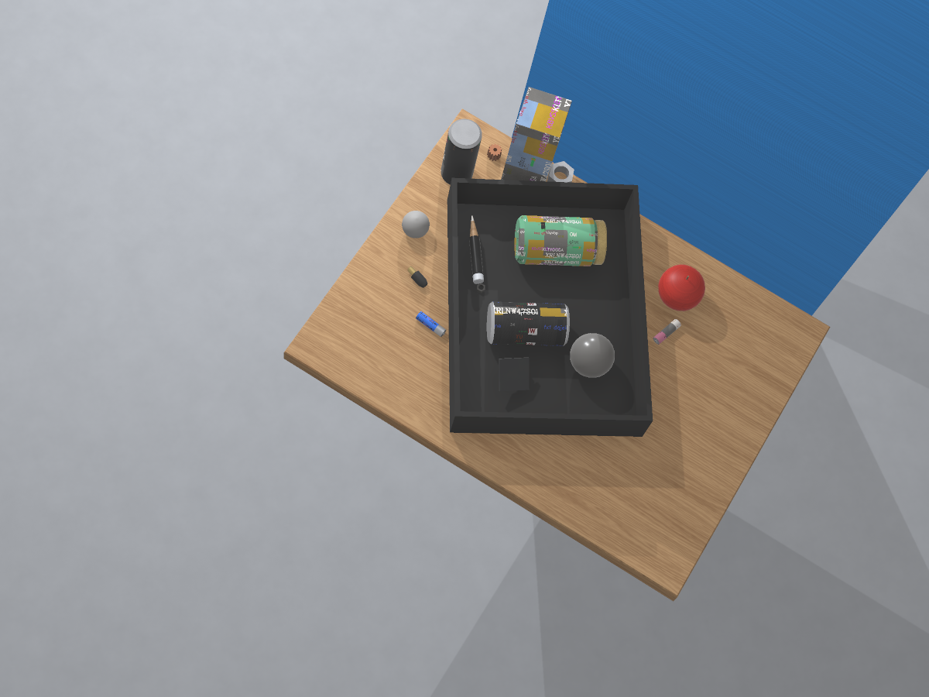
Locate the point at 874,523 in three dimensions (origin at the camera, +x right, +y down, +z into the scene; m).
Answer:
(0.816, 0.347, 3.105)

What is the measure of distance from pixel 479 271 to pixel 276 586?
0.82 metres

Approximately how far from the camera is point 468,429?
7.797 feet

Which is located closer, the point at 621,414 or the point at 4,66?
the point at 621,414

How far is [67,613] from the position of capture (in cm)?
286.7

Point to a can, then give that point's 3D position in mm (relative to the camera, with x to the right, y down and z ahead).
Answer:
(461, 150), at (-5, -309, 2436)

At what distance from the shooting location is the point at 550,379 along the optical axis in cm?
243.7

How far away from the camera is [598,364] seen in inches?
94.14

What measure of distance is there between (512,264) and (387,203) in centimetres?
80.4

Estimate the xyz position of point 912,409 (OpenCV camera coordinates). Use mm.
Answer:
(921, 125, 3207)

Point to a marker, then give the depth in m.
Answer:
(475,254), 2.480 m

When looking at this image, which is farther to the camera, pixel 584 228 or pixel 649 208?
pixel 649 208

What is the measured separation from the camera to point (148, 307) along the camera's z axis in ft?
10.20

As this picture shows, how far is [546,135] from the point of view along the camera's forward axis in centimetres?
236.9

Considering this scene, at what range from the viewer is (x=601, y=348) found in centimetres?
239.1

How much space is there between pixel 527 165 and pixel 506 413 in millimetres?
410

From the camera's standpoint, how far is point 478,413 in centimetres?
232.6

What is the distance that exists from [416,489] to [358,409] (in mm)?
198

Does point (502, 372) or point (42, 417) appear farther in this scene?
point (42, 417)
